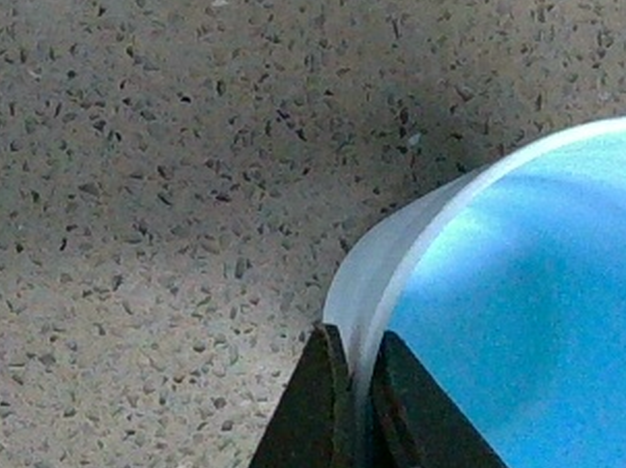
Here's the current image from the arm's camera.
(1) Tell me how far it is between pixel (351, 324) and pixel (411, 112).
A) 11 mm B) 85 mm C) 44 mm D) 22 mm
Solution: B) 85 mm
(2) What is the direct line distance between pixel (539, 328) and pixel (340, 123)?
A) 114 mm B) 61 mm
Solution: B) 61 mm
(3) which one is more distant pixel (411, 112) or pixel (351, 324)
A) pixel (411, 112) B) pixel (351, 324)
Solution: A) pixel (411, 112)
(4) Find the depth of pixel (208, 5).
A) 372 mm B) 174 mm
Solution: B) 174 mm
(5) Pixel (340, 123) and pixel (353, 332): which is further from the camera?
A) pixel (340, 123) B) pixel (353, 332)
Solution: A) pixel (340, 123)
